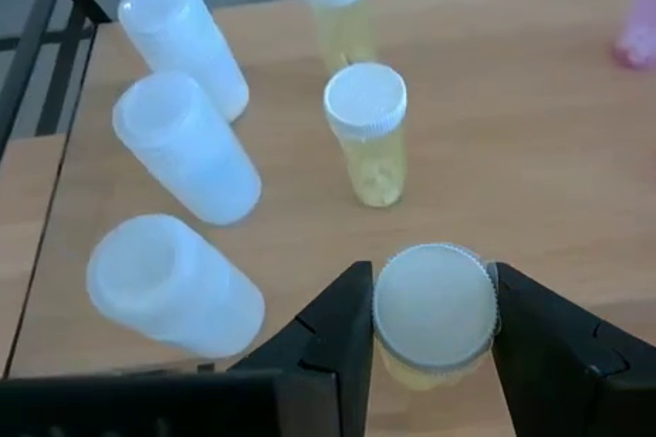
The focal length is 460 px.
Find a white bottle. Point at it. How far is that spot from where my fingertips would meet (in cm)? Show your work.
Where the fingertips would meet: at (431, 288), depth: about 11.0 cm
White bottle: at (168, 288), depth: about 12.3 cm
Forward = object depth - fingertip depth = 12.3 - 11.0 = 1.3 cm
Right of the fingertips: about -6.9 cm
Down from the fingertips: about 0.2 cm
Straight-line distance = sqrt(forward^2 + right^2 + down^2) = sqrt(1.3^2 + (-6.9)^2 + 0.2^2) = 7.0 cm
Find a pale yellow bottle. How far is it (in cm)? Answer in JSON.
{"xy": [351, 29], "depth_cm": 19.3}
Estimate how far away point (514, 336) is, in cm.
8.6
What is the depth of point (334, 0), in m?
0.177
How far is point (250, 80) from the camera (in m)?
0.237
